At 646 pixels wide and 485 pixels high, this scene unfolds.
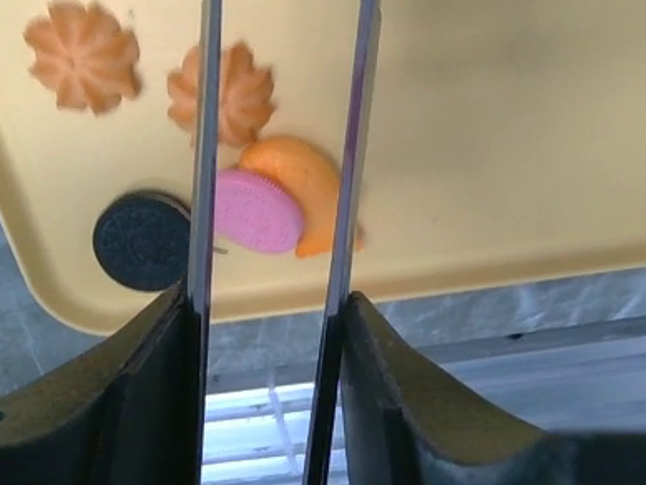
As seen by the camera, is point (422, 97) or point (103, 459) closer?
point (103, 459)

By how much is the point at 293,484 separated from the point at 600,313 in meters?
0.183

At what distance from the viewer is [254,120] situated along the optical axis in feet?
0.840

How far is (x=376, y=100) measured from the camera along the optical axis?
0.844 ft

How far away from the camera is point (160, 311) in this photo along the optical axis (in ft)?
0.405

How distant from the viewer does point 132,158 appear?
0.267 m

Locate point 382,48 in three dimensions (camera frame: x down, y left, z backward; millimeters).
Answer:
(-74, -23, -247)

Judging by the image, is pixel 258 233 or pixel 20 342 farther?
pixel 20 342

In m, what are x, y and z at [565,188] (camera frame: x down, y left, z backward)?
(-0.023, -0.101, -0.275)

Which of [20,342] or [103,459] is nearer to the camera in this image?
[103,459]

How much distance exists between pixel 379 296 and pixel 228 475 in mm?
144

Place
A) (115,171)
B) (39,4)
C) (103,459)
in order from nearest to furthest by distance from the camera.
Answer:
(103,459)
(39,4)
(115,171)

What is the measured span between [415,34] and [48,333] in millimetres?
221

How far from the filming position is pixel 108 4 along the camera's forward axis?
238mm

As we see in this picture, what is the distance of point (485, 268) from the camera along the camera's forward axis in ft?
0.955

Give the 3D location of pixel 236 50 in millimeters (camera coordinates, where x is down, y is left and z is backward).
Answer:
(-73, 33, -243)

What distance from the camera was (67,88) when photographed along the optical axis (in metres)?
0.245

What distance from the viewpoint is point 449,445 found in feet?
0.219

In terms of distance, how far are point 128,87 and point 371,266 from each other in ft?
0.421

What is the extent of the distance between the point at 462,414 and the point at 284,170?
0.597 feet

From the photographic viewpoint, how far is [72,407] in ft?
0.258

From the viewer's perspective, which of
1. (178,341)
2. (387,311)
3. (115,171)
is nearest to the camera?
(178,341)
